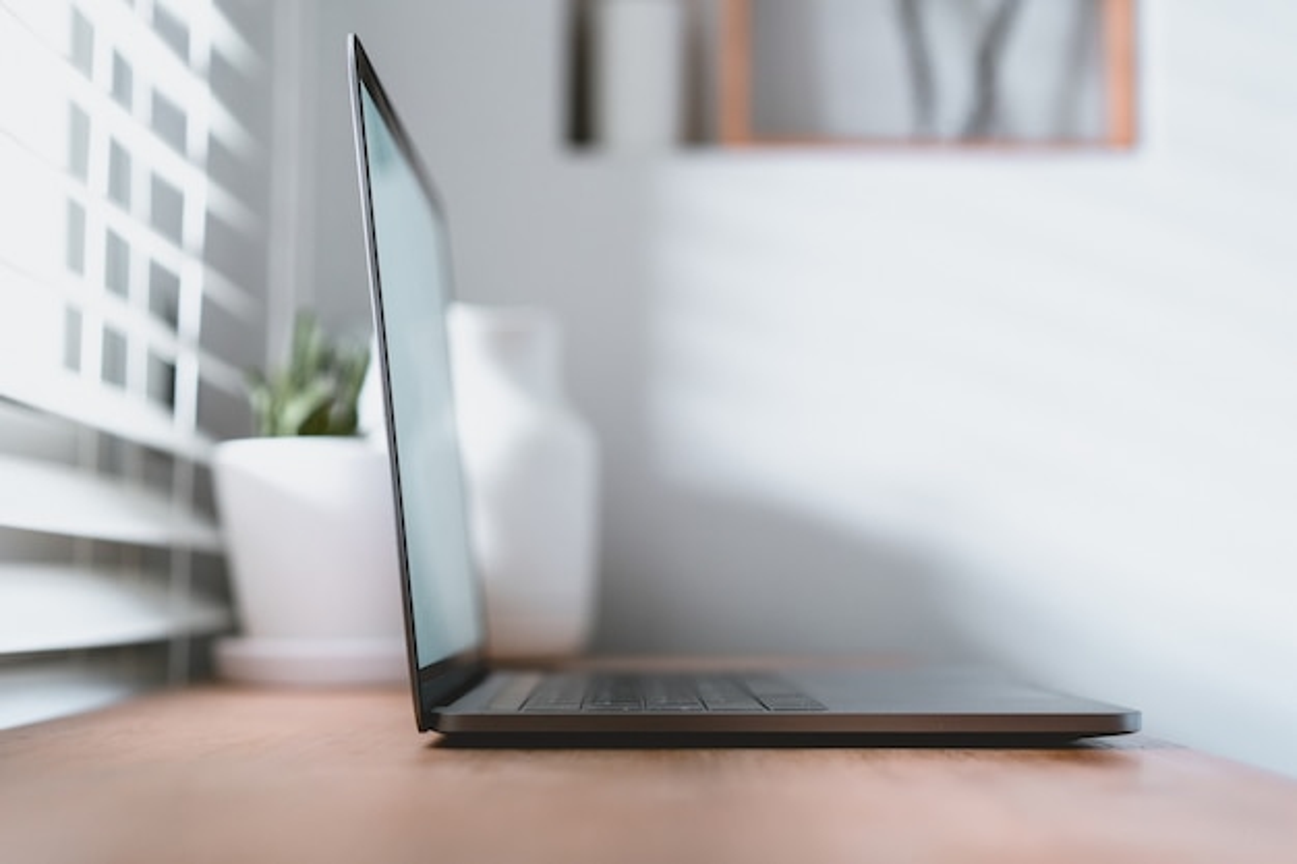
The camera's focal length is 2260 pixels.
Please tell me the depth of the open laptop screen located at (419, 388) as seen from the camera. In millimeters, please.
About 763 mm from the camera.
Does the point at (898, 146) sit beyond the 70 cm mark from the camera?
Yes
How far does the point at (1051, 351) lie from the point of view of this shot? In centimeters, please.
107.5 cm.
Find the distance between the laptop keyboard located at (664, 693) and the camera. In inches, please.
Somewhere near 28.2 in.
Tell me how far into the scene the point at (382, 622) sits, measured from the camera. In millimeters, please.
872 mm from the camera.
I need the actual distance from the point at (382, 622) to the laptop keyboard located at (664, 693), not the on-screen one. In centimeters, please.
About 18.9 cm apart.
